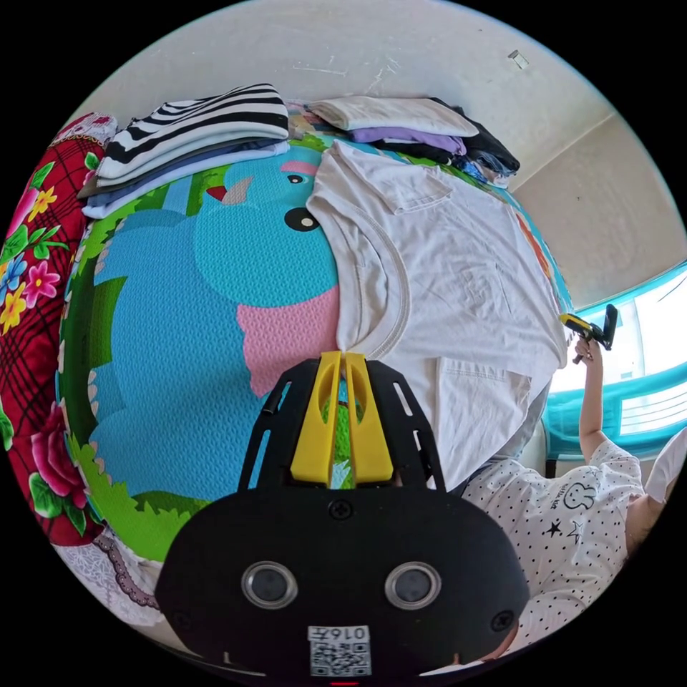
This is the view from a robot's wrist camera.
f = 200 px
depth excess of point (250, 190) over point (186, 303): 2 inches
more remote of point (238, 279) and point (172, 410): point (238, 279)
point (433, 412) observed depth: 9 inches
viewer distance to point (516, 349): 12 inches
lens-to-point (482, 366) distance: 11 inches
